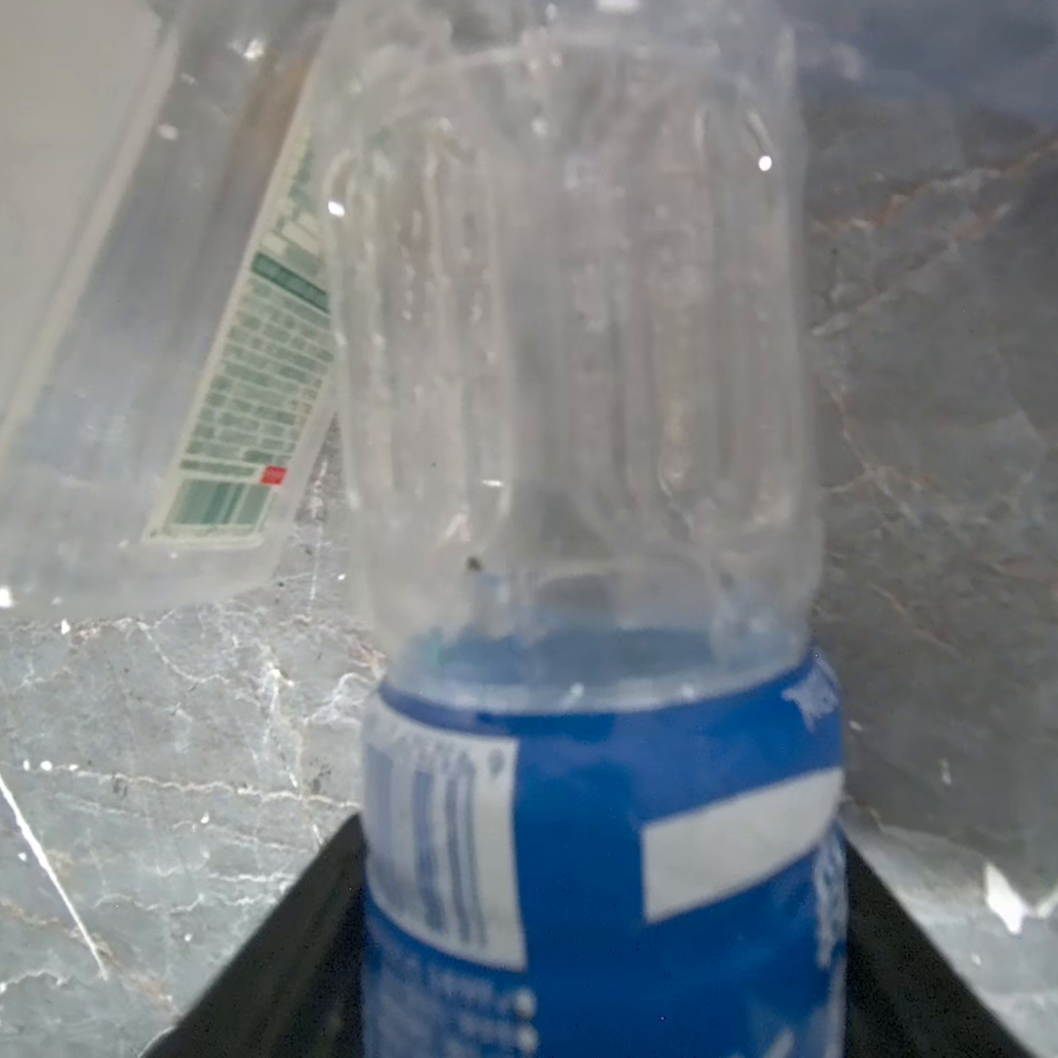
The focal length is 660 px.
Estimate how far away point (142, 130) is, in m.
0.081
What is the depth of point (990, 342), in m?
0.103
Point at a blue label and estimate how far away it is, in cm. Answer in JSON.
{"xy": [608, 864], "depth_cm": 5.7}
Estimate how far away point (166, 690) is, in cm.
15.5
